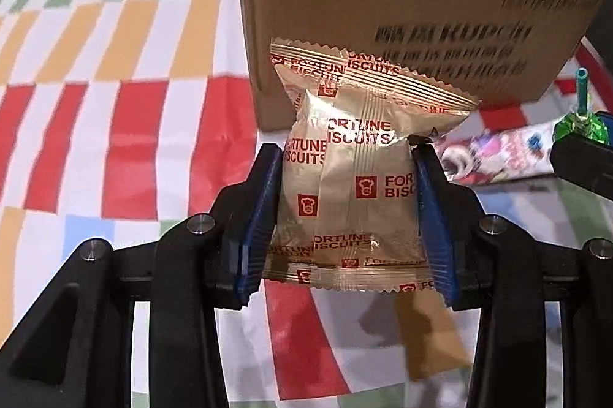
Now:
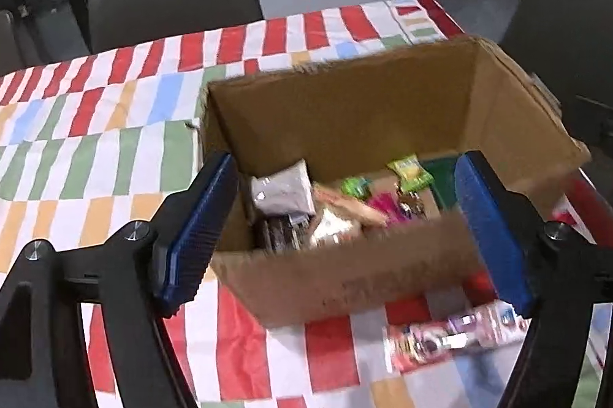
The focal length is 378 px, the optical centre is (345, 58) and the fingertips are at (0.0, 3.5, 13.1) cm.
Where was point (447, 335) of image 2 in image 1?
[472, 156]
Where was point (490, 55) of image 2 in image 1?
out of view
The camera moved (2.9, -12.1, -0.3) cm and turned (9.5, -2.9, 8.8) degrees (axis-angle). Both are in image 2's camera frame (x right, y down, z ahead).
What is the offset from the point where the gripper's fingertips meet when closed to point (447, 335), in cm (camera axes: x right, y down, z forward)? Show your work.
In image 1: (472, 156)
Lens distortion: too large to triangulate
Depth by eye ≈ 21.9 cm
Right of the camera ≈ 7.6 cm
Down from the camera ≈ 20.7 cm
Offset = (right, down, depth) - fingertips = (7.6, 20.7, 21.9) - (0.0, 3.5, 13.1) = (7.6, 17.2, 8.8) cm
If I closed now, would that point be between the fingertips? no
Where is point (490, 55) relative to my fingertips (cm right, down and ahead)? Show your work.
In image 1: out of view, so can't triangulate
Depth by eye ≈ 29.2 cm
Right of the camera ≈ 11.8 cm
Down from the camera ≈ -0.3 cm
Offset = (right, down, depth) - fingertips = (11.8, -0.3, 29.2) - (0.0, 3.5, 13.1) = (11.8, -3.8, 16.1) cm
If I closed now, would that point be between the fingertips? no
